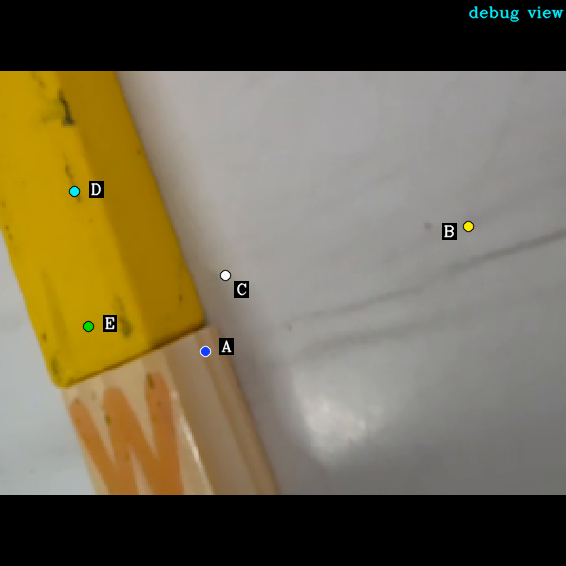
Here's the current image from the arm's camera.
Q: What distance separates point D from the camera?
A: 8.2 cm
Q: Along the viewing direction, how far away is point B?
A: 6.9 cm
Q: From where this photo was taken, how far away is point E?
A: 8.6 cm
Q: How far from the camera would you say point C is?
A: 9.0 cm
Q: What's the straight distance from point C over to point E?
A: 2.3 cm
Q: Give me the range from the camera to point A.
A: 8.5 cm
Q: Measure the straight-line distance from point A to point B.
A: 4.2 cm
